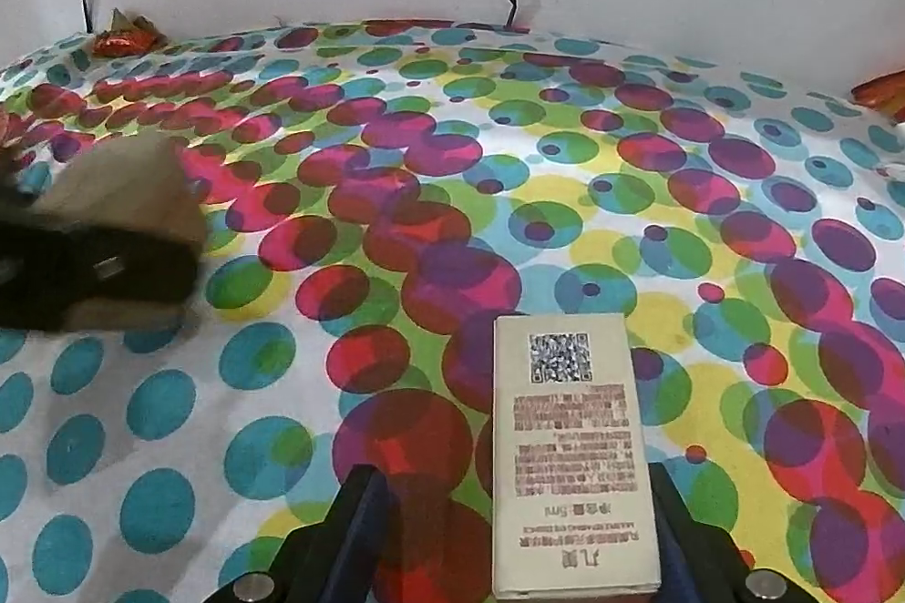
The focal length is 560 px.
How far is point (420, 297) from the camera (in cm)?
16.7
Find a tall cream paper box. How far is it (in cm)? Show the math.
Position in the image: (572, 465)
Edges: (493, 468), (647, 466)
Size in the image = √((647 - 493)² + (468 - 466)²) = 154 px
True size ≈ 2.8 cm
Distance from the camera = focal length × true size / size in the image = 560 × 2.8 / 154 = 10.2 cm
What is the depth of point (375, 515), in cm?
10.3
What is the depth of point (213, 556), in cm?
11.6
